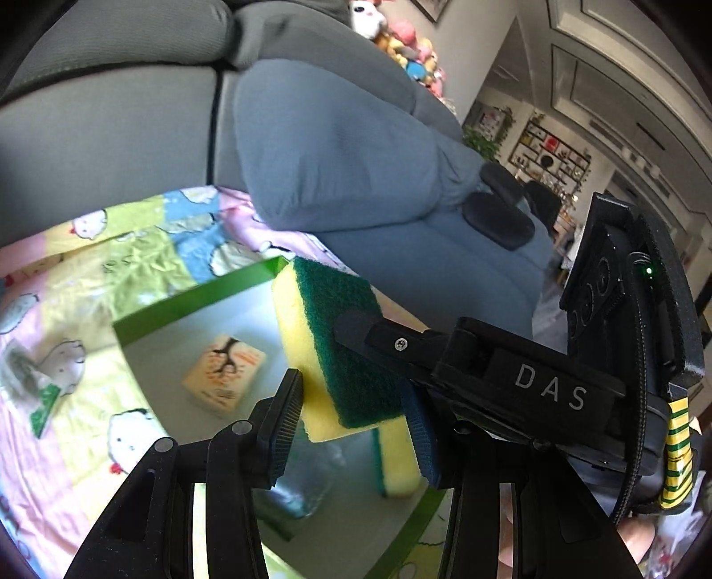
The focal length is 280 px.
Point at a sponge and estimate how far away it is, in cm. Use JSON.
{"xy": [349, 394], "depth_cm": 10.9}
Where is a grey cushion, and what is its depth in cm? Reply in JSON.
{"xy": [154, 133], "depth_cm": 31.7}
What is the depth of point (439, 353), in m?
0.077
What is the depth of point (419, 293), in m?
0.498
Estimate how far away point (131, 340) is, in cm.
17.5
